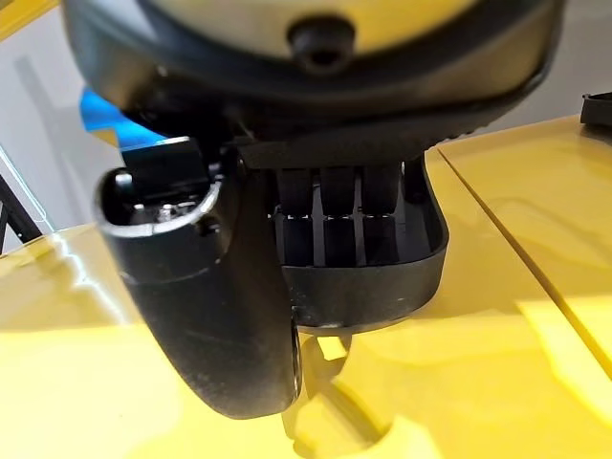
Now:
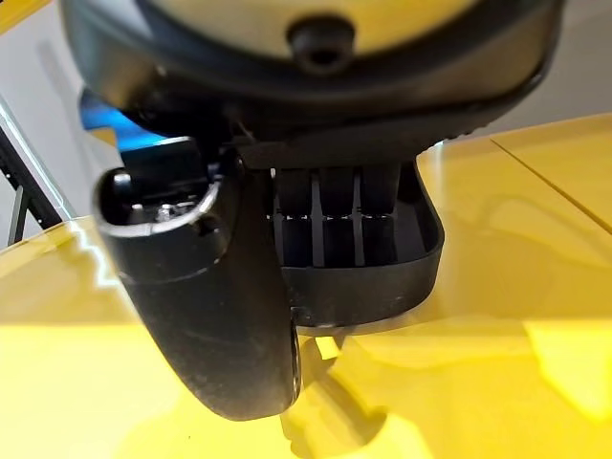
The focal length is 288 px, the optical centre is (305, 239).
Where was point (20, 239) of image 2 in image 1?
[0, 253]
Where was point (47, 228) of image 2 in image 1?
[27, 241]
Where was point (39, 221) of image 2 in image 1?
[19, 235]
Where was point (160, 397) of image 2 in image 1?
[110, 386]
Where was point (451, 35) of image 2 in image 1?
on the gripper
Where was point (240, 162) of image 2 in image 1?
on the gripper
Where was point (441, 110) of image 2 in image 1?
on the gripper
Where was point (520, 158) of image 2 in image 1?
[454, 166]
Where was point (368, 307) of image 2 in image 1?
on the gripper
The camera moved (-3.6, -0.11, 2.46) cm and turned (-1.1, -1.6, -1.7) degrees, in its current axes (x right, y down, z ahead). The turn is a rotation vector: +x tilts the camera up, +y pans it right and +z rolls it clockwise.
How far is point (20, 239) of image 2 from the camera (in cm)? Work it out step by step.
In image 1: (0, 253)
Lens distortion: small
Without the rotation = (0, 253) rotated by (1.1, 1.6, 1.7) degrees = (17, 238)
Parallax in x = 17 - 20 = -3 px, too small to triangulate
Depth ~ 61.9 cm
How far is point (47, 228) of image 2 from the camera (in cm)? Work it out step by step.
In image 1: (27, 241)
Lens distortion: small
Without the rotation = (27, 241) rotated by (1.1, 1.6, 1.7) degrees = (42, 228)
Parallax in x = 42 - 47 = -5 px, too small to triangulate
Depth ~ 66.1 cm
